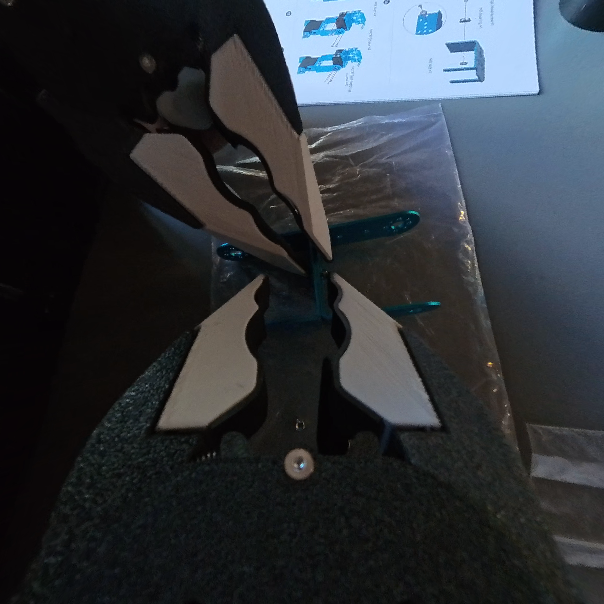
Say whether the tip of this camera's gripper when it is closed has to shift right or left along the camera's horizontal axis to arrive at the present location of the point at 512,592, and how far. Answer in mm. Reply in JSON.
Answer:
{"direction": "right", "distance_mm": 32}

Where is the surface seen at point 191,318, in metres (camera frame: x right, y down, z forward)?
(-0.078, 0.011, 0.179)

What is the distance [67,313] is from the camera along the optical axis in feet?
0.65

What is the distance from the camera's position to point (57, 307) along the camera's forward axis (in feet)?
0.63

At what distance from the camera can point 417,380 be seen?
7.3 cm

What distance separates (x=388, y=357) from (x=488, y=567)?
0.157ft

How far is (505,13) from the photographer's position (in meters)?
0.20

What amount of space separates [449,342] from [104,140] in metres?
0.20

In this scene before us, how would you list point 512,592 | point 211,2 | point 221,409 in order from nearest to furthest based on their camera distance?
point 512,592, point 221,409, point 211,2

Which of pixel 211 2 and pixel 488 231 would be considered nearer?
pixel 211 2

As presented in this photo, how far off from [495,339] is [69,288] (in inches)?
11.94

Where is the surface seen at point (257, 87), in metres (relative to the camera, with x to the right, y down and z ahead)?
(-0.018, -0.087, 0.103)

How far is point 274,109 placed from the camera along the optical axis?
0.11m

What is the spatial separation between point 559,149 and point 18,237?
362 mm

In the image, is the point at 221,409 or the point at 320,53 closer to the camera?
the point at 221,409

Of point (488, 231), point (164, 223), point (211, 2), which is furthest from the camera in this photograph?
point (164, 223)

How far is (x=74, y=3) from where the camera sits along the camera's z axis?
0.09 metres

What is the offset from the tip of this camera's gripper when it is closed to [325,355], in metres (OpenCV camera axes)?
(0.016, 0.049, 0.008)

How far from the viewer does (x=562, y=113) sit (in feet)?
0.56

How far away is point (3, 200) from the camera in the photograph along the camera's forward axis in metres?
0.16

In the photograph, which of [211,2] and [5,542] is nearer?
[211,2]

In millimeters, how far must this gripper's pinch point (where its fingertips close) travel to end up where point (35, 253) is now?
189

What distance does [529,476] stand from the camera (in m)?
0.13

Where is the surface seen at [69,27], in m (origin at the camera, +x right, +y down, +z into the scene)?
(-0.081, -0.095, 0.088)

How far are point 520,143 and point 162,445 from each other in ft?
0.84

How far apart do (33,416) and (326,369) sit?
0.21 metres

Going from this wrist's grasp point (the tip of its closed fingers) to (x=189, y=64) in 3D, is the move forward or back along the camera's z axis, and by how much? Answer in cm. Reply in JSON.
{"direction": "back", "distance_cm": 5.2}
